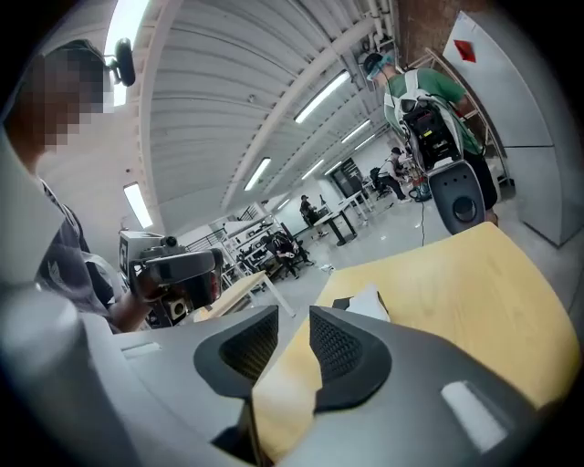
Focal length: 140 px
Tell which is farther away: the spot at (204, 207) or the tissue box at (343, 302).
The spot at (204, 207) is the more distant one.
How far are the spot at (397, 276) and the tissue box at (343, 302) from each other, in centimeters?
My estimate is 19.1 cm.
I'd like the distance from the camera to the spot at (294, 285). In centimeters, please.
Approximately 272.2 cm.
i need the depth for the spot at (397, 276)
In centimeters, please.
Approximately 33.5 cm.
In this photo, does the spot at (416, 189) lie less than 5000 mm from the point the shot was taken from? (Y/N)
Y
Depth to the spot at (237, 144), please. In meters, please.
About 2.188 m.
